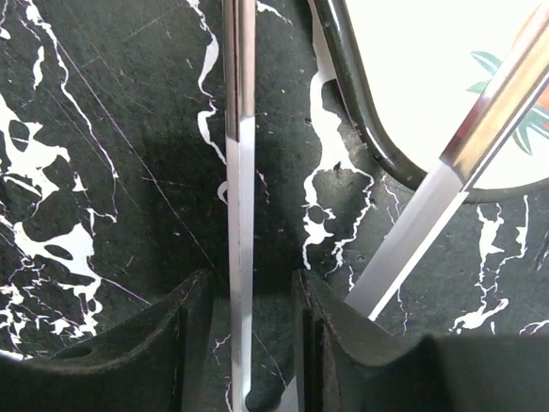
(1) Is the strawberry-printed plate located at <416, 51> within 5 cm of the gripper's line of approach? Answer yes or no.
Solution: No
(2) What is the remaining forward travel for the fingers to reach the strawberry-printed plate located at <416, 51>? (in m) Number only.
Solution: 0.029
